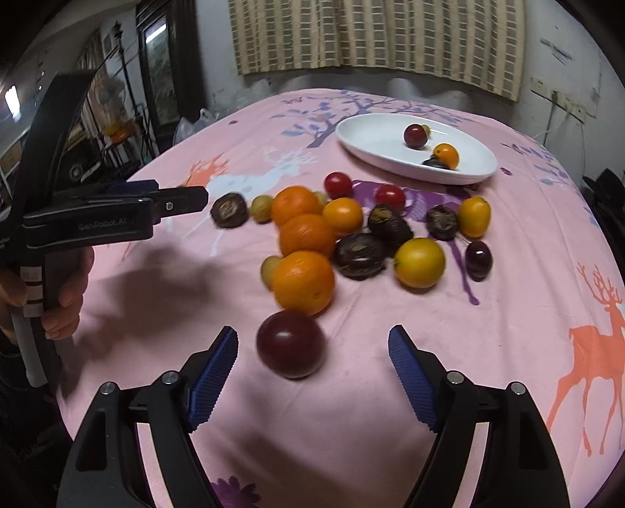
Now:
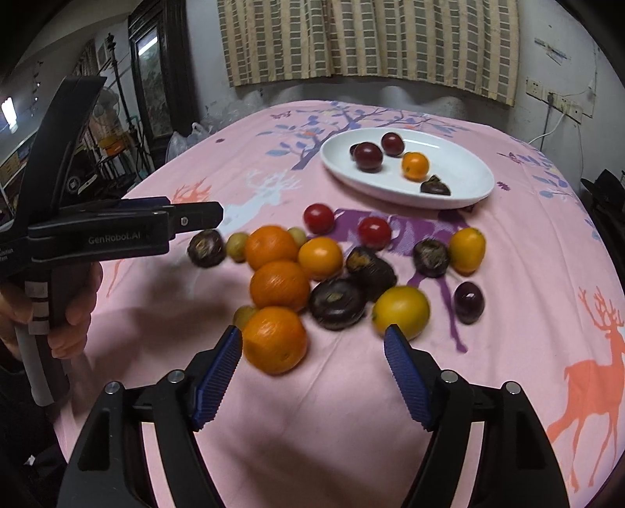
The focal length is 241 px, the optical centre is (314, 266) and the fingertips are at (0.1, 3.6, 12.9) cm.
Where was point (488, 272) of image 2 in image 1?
[493, 239]
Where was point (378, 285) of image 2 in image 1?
[397, 239]
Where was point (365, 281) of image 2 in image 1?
[386, 235]
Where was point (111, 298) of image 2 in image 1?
[121, 268]
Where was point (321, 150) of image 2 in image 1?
[337, 130]
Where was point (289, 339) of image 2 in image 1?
[320, 278]
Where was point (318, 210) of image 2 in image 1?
[338, 177]
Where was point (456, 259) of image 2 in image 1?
[464, 224]
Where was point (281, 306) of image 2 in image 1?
[311, 250]
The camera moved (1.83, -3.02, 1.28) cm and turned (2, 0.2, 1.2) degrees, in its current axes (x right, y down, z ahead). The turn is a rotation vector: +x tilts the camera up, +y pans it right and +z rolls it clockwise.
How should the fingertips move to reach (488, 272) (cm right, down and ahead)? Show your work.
In image 1: (493, 239)
Lens distortion: too large to triangulate
Estimated depth ≈ 18.4 cm
Right of the camera ≈ 16.4 cm
Down from the camera ≈ 0.6 cm
Offset = (right, down, depth) - fingertips = (16.4, 0.6, 18.4) - (0.1, 3.6, 12.9) = (16.3, -3.0, 5.5) cm
Between the fingers? no
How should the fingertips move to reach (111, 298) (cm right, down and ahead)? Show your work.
In image 1: (121, 268)
Lens distortion: too large to triangulate
Estimated depth ≈ 20.4 cm
Right of the camera ≈ -23.5 cm
Down from the camera ≈ 3.7 cm
Offset = (right, down, depth) - fingertips = (-23.5, 3.7, 20.4) - (0.1, 3.6, 12.9) = (-23.6, 0.1, 7.5) cm
Between the fingers? no
